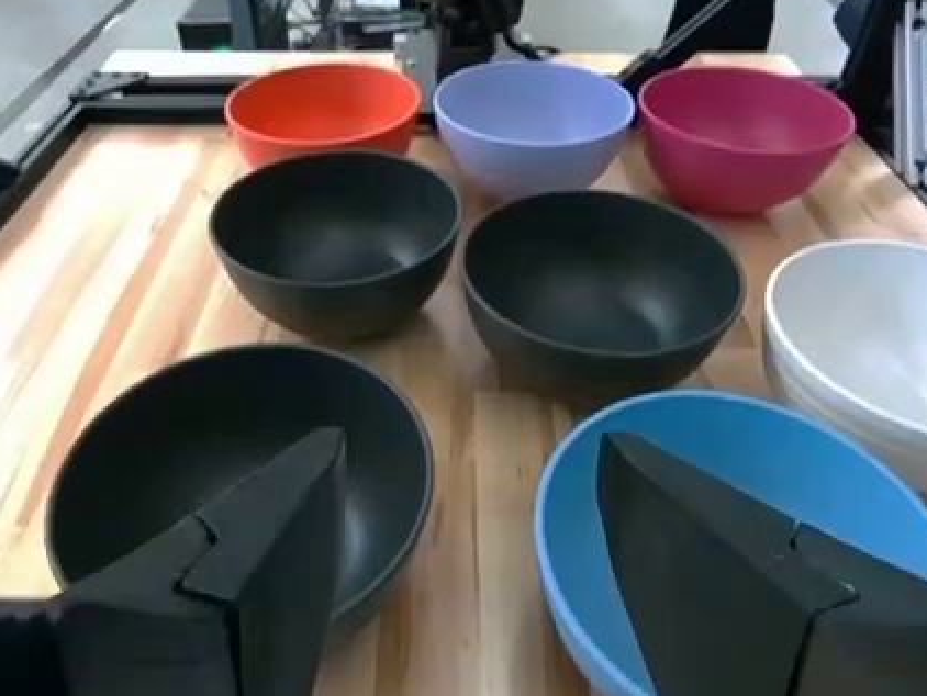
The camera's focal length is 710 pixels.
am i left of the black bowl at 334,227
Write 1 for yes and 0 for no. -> 0
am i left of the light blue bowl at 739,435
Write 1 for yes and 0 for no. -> 1
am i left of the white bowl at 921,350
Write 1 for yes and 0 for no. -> 1
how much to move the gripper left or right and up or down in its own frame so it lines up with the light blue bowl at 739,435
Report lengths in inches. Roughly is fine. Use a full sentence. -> The in-plane displacement from the gripper axis to the light blue bowl at 739,435 amounts to 5 inches right and 4 inches down.
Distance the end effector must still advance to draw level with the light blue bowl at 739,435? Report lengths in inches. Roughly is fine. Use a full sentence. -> The approach depth from the fingertips to the light blue bowl at 739,435 is about 7 inches.
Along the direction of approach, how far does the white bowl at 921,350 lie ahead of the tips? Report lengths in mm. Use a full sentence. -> Looking down the gripper's axis, the fingertips are behind the white bowl at 921,350 by 272 millimetres.
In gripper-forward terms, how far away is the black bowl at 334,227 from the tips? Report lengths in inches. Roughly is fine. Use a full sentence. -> For the fingertips to be even with the black bowl at 334,227, the arm must advance 15 inches.
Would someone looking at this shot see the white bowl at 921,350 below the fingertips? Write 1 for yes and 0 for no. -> 0.
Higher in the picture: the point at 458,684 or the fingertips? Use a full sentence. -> The fingertips are higher in the picture.
